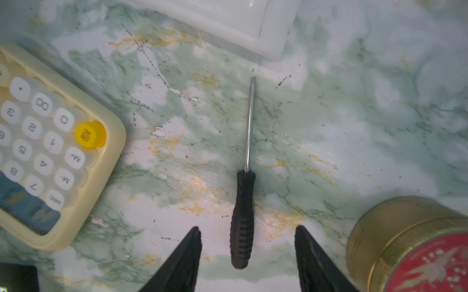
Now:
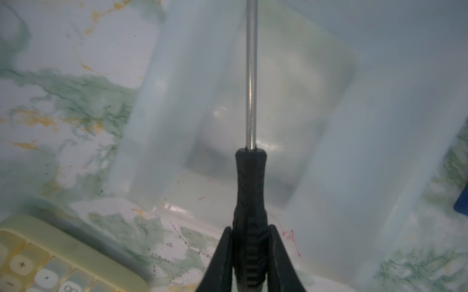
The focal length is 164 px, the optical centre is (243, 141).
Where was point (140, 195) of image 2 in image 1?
[116, 25]
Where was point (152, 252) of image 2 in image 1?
[131, 95]
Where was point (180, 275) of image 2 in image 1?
[161, 125]
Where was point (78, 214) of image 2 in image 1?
[59, 53]
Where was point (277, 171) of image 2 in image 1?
out of view
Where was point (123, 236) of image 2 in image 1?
[102, 77]
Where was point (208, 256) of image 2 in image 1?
[190, 100]
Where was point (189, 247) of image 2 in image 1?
[169, 89]
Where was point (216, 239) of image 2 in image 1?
[197, 76]
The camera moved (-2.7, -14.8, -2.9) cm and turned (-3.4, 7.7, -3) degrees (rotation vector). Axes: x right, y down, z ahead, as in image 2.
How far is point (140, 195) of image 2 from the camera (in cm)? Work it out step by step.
Match in image 1: (116, 25)
Lens distortion: small, but non-square pixels can throw off triangulation
Depth by eye ≈ 14.4 cm
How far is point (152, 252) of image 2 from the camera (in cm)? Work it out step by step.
Match in image 1: (131, 95)
Lens distortion: small, but non-square pixels can throw off triangulation
Depth by eye ≈ 15.4 cm
